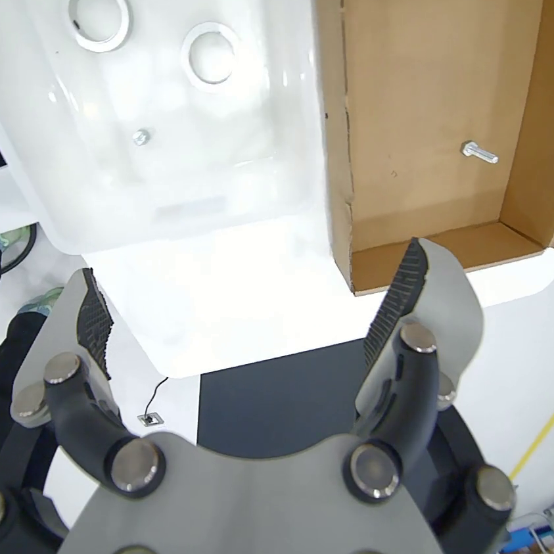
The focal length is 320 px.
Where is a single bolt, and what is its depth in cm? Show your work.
Position in the image: (477, 151)
Edge pixels: (461, 146), (498, 157)
Span in pixels = √((498 - 461)² + (157 - 146)²) = 39 px
True span ≈ 3.6 cm
Depth = focal length × true span / span in pixels = 320 × 3.6 / 39 = 29.5 cm
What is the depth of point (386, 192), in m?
0.332
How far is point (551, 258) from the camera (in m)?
0.413
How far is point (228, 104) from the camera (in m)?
0.274
